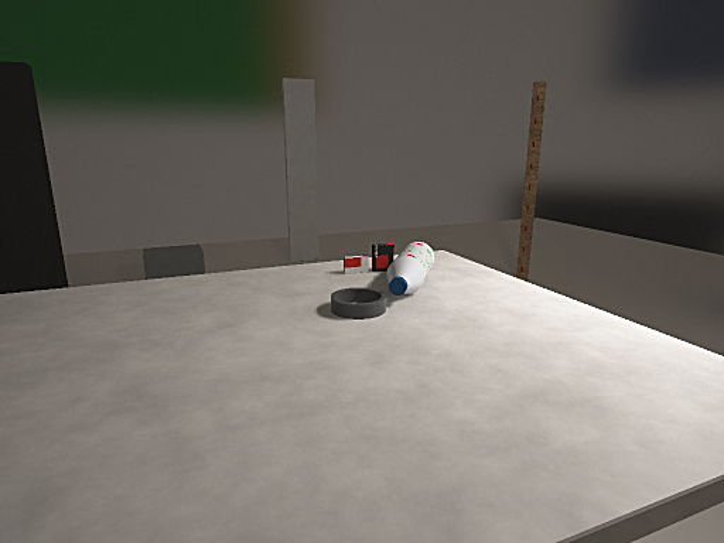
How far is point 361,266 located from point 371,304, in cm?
Around 27 cm.
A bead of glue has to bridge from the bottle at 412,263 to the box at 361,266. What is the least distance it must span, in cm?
Around 7 cm.
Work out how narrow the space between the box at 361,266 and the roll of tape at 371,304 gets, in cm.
Around 17 cm.
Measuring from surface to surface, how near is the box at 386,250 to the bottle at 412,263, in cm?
Around 2 cm.
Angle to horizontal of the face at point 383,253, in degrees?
Around 90 deg.
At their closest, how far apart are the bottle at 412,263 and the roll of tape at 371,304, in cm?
Around 1 cm.
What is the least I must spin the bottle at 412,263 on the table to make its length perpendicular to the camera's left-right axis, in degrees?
Around 16 deg.
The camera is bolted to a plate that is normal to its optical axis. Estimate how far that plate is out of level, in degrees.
Around 75 deg.
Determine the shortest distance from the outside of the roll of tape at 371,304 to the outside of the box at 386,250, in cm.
Around 19 cm.
